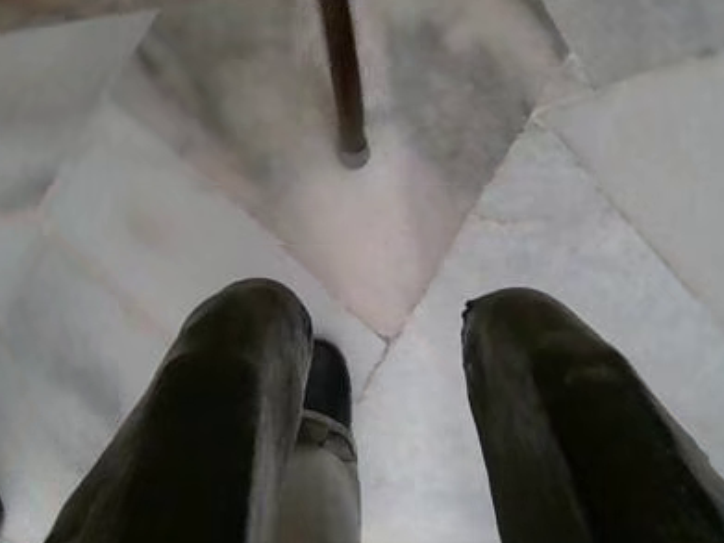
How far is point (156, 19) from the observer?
62.6 cm

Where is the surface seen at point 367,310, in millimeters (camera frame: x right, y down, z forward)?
(3, 34, 648)

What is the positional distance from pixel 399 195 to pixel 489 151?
8.8cm

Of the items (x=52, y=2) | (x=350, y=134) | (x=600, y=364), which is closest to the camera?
(x=600, y=364)

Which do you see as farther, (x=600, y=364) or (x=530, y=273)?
(x=530, y=273)

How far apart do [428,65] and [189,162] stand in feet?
0.731

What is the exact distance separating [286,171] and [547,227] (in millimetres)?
234

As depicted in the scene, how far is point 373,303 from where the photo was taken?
648mm

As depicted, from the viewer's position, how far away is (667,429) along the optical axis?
0.234ft

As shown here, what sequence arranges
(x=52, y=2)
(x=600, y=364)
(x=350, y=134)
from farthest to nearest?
(x=350, y=134) > (x=52, y=2) > (x=600, y=364)

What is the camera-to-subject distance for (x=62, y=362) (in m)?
0.636

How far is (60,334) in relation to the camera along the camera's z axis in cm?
63.5

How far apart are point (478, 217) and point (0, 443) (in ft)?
1.506

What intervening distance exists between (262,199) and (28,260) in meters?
0.207

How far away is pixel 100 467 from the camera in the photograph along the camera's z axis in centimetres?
9.1

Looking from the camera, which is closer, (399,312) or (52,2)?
(52,2)

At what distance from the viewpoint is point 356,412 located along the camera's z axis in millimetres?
649

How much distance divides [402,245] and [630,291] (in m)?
0.208

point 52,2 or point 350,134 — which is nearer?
point 52,2

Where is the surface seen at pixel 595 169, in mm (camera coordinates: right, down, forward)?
(204, -90, 653)

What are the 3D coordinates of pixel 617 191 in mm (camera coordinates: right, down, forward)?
(225, -70, 655)

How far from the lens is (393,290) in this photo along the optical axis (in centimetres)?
64.8

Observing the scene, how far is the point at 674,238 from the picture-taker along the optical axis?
2.169ft
